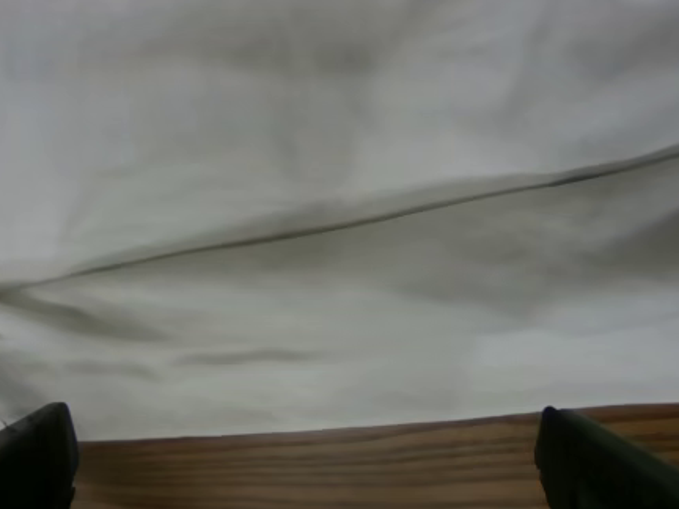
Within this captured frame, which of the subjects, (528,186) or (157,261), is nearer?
(528,186)

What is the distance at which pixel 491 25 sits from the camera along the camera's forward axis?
0.130m

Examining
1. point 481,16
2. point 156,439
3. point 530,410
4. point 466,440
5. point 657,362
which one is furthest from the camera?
point 156,439

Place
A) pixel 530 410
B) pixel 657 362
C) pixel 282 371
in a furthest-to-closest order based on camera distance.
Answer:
pixel 282 371, pixel 530 410, pixel 657 362

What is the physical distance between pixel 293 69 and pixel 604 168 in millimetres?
93

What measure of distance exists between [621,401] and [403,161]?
10.8cm

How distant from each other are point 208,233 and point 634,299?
5.94 inches

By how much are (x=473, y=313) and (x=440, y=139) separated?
0.063m

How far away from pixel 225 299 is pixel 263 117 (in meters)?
0.088

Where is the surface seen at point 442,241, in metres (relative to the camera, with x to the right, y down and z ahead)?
(0.033, -0.004, 0.167)

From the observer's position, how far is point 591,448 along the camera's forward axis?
8.0cm

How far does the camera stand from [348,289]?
193mm

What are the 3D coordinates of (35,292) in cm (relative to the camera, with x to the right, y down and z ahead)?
(-17.2, 2.2, 28.0)

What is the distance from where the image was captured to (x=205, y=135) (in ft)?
0.594

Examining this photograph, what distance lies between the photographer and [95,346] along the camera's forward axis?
28.4 centimetres

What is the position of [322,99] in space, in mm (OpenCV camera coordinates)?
(-5, -48, 158)

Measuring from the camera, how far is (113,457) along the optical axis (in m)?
0.350

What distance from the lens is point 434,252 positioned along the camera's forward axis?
170mm

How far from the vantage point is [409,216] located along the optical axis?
16.7 cm

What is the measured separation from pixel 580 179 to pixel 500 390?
85mm

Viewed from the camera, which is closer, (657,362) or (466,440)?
(657,362)

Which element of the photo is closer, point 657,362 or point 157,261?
point 657,362

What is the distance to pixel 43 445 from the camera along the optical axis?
8.1cm
